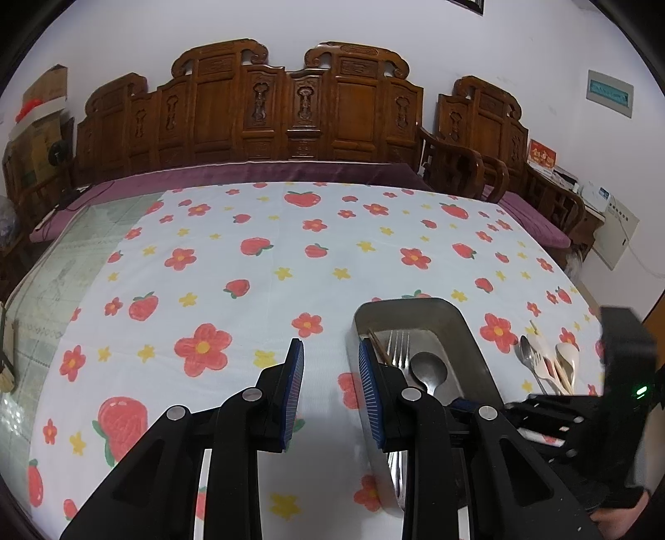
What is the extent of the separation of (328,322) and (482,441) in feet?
0.826

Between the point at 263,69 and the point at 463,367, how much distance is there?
1.380 meters

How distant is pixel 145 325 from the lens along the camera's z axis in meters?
0.261

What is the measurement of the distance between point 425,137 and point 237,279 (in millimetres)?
1119

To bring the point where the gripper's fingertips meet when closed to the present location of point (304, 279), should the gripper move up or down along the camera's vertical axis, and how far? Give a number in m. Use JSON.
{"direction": "up", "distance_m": 0.039}

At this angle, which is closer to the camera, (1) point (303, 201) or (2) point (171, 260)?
(2) point (171, 260)

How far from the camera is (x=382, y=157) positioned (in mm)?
1159

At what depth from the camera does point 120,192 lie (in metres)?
0.846

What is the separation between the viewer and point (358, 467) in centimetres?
18.1

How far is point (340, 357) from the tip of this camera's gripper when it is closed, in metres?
0.143

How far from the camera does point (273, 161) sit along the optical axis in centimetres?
106.5

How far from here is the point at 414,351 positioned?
0.274 m

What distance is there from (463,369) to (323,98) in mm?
1252

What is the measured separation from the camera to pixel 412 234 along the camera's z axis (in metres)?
0.468

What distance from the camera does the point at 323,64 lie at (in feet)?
2.979

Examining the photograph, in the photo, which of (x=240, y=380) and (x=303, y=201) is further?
(x=303, y=201)

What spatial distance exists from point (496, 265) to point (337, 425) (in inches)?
16.53

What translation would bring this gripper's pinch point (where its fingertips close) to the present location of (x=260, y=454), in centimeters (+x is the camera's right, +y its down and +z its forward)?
(-6.2, 11.6, 5.1)

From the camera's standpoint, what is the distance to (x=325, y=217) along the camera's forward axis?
1.584 ft

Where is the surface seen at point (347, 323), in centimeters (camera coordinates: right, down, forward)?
(1.8, 4.9, 30.0)

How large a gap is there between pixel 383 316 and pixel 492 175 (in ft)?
3.334

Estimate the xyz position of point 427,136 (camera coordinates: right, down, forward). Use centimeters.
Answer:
(44.7, -68.3, 99.7)

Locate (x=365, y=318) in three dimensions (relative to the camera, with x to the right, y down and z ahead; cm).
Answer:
(3.4, 3.8, 26.3)

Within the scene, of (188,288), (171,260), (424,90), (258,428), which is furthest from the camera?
(424,90)

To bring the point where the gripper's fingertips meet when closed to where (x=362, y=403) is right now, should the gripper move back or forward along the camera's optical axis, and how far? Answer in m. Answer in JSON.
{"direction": "forward", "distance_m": 0.088}

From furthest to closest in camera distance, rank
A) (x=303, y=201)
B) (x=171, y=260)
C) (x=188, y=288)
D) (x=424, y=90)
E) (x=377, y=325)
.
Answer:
(x=424, y=90), (x=303, y=201), (x=171, y=260), (x=188, y=288), (x=377, y=325)
